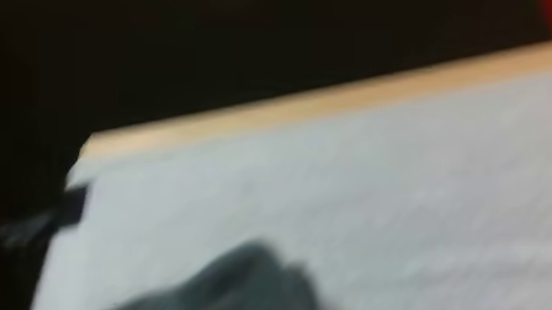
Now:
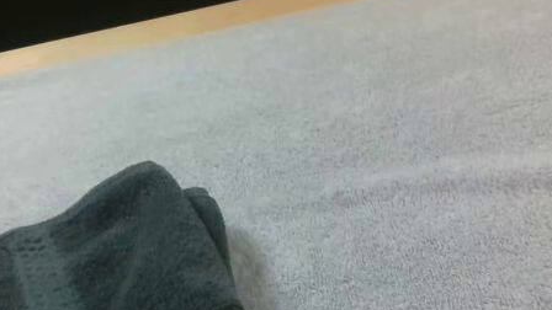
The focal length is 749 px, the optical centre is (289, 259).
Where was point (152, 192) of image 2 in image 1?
[260, 269]
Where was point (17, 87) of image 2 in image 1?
[144, 165]
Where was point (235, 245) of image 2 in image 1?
out of view
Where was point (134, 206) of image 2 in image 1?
[245, 280]
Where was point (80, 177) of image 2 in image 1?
[196, 248]
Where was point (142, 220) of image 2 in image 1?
[251, 293]
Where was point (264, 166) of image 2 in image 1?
[354, 245]
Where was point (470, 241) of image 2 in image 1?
out of view
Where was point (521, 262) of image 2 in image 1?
out of view
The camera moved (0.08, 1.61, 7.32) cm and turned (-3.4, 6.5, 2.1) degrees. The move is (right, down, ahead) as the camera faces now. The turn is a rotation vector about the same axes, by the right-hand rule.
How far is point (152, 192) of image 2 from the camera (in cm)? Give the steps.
In image 1: (260, 269)
Lens distortion: small
Corrected for the turn = (260, 269) rotated by (3.4, -6.5, -2.1) degrees = (174, 227)
Shift in y = 227 - 192 = 35 px
Pixels from centre = 227 - 259 = -32 px
Depth = (focal length * move down - pixels from centre * move ahead) / shift = (749 * 1.61 - (-32) * 7.32) / 35 = (1205.89 - (-234.24)) / 35 = 1440.13 / 35 = 41.1 cm
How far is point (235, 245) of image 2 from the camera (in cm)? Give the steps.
In image 1: out of view, so can't triangulate
Estimated depth: about 44.5 cm
